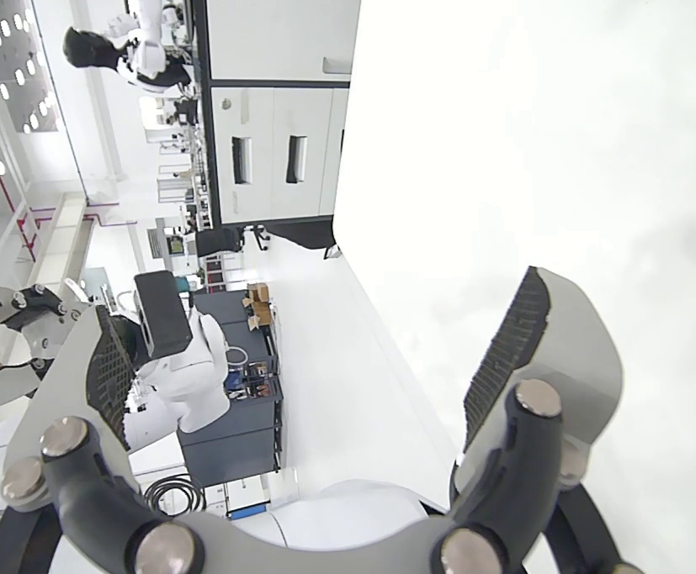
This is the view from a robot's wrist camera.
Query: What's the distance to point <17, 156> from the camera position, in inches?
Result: 210.2 in
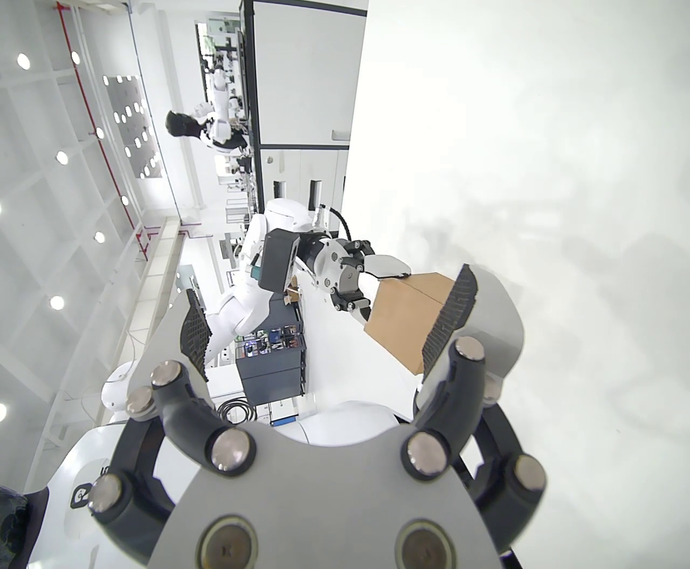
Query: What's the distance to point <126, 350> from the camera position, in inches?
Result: 178.8 in
